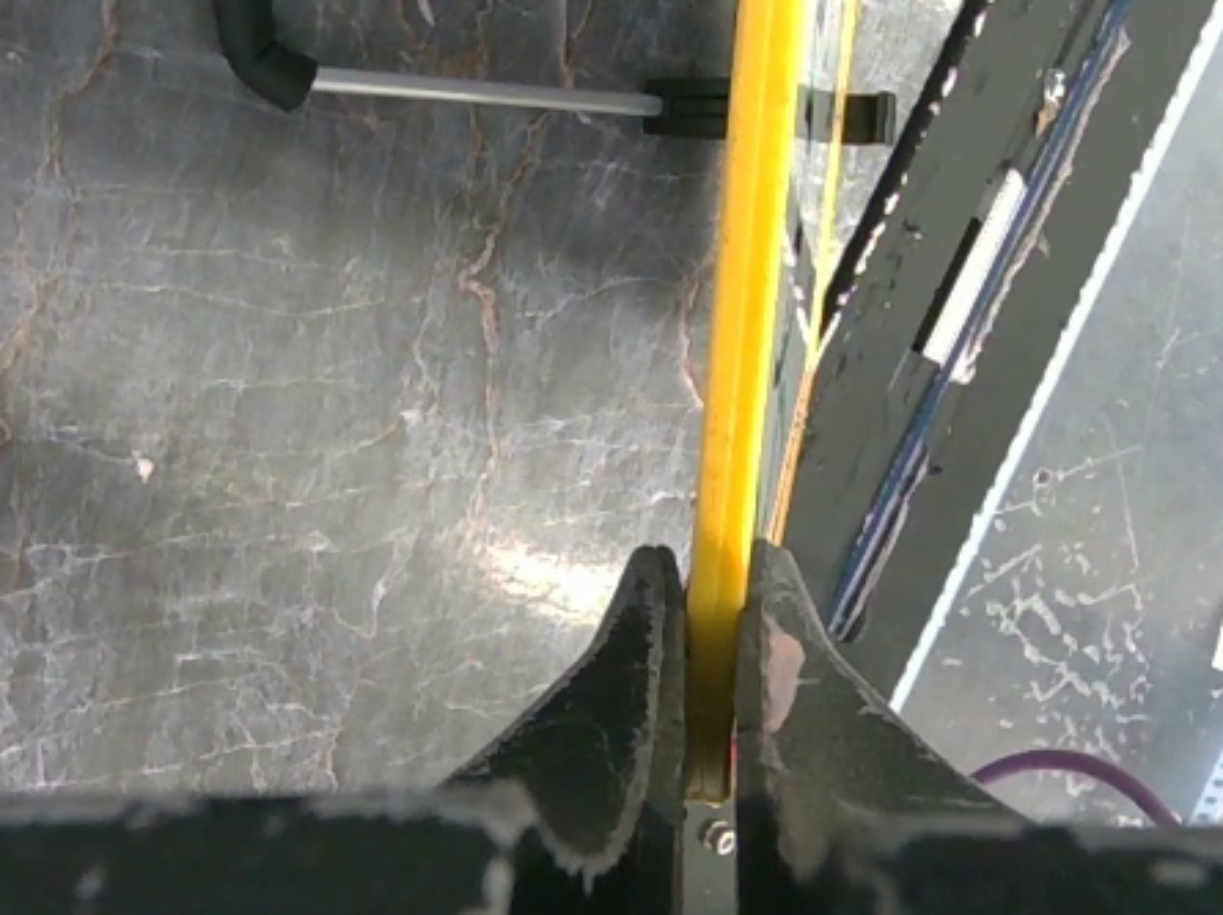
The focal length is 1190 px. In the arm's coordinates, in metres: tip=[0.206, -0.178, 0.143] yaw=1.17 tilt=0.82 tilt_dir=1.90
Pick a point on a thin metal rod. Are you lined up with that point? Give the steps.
Thin metal rod: pixel (342, 78)
Going straight down, the gripper lands at: (303, 327)
Gap right in the picture ~ 0.014 m
Gap up in the picture ~ 0.051 m
Picture right, in the arm's axes = (cos(yaw), sin(yaw)) = (cos(1.17), sin(1.17)) = (0.390, 0.921)
Picture up, in the arm's axes = (-sin(yaw), cos(yaw)) = (-0.921, 0.390)
Move = gap right * picture right + gap up * picture up = 0.014 * (0.390, 0.921) + 0.051 * (-0.921, 0.390) = (-0.042, 0.033) m
New position = tip + move = (0.206, -0.178) + (-0.042, 0.033) = (0.164, -0.145) m
Distance to move = sqrt((-0.042)**2 + 0.033**2) = 0.053 m
Lined up (within 0.02 m)? 0.053 >= 0.02, so no
